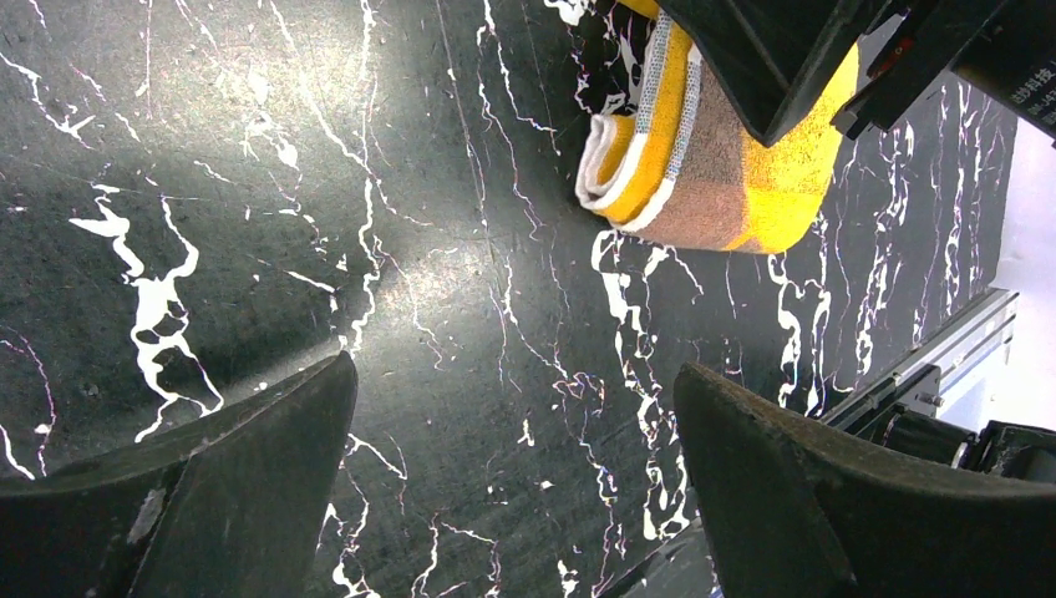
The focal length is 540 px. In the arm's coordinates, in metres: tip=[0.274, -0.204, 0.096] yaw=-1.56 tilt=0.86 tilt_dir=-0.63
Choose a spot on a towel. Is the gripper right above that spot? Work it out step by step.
Towel: pixel (684, 181)
Spot straight below the gripper: (399, 314)
Gap right in the image ≈ 0.112 m
Gap up in the image ≈ 0.052 m
Image right, in the arm's axes = (cos(yaw), sin(yaw)) = (cos(-1.56), sin(-1.56)) = (0.011, -1.000)
Image up, in the arm's axes = (-sin(yaw), cos(yaw)) = (1.000, 0.011)
Move = gap right * image right + gap up * image up = 0.112 * (0.011, -1.000) + 0.052 * (1.000, 0.011) = (0.053, -0.111) m
Goal = tip + move = (0.274, -0.204) + (0.053, -0.111) = (0.327, -0.315) m
Length of the move = sqrt(0.053^2 + (-0.111)^2) = 0.123 m
Lined up (within 0.02 m)? 0.123 >= 0.02, so no
